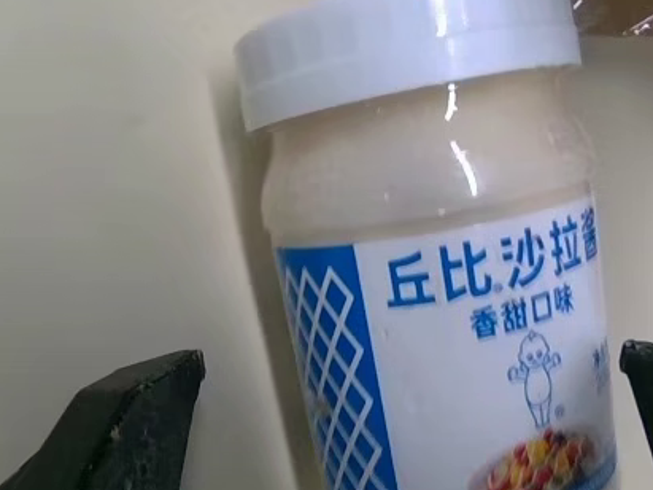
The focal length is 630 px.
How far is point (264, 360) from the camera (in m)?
0.118
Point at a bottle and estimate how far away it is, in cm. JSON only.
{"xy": [431, 210], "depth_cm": 8.6}
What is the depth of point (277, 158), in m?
0.098
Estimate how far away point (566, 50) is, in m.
0.095
